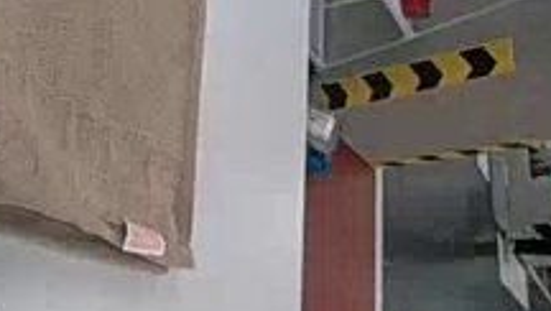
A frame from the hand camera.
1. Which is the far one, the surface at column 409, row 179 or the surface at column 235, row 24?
surface at column 409, row 179
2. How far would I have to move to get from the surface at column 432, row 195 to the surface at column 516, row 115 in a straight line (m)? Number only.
1.89
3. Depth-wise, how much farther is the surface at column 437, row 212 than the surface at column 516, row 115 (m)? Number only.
1.85
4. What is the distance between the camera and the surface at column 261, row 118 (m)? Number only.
0.45
